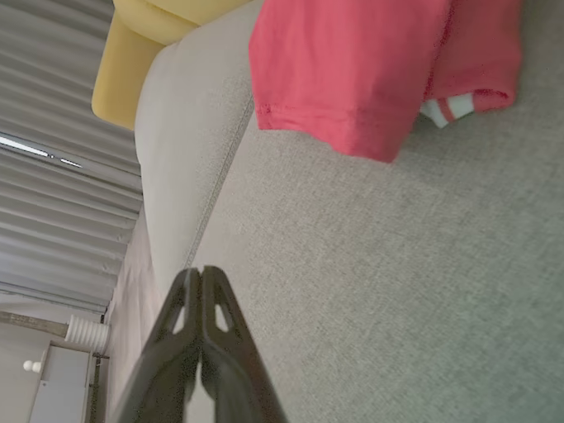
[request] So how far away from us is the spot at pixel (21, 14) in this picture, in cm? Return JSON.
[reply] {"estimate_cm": 291.0}
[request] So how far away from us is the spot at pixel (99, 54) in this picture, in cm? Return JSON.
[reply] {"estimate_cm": 319.7}
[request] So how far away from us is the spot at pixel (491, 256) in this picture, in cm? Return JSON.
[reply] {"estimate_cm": 15.1}
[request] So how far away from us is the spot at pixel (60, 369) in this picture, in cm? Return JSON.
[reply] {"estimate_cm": 258.1}
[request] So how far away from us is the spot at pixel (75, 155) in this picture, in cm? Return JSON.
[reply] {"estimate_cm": 337.2}
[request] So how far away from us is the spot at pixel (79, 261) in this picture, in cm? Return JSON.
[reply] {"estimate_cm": 368.4}
